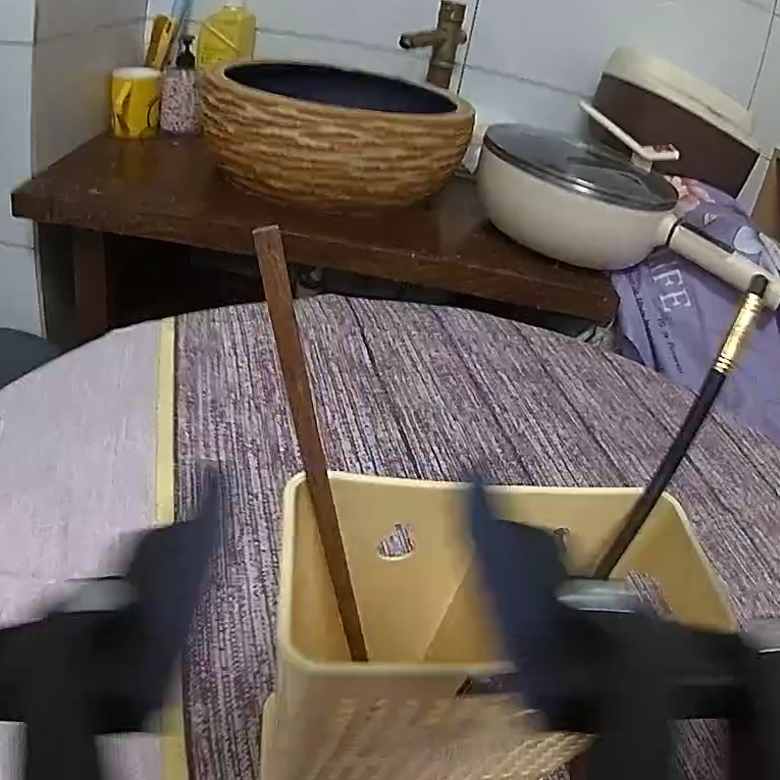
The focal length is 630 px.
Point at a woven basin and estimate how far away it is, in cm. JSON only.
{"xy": [316, 136], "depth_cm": 71.4}
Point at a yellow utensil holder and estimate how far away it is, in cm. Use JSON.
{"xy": [412, 725], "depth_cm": 15.9}
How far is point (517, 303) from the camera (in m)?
0.768
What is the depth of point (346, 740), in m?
0.167
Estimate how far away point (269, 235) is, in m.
0.161
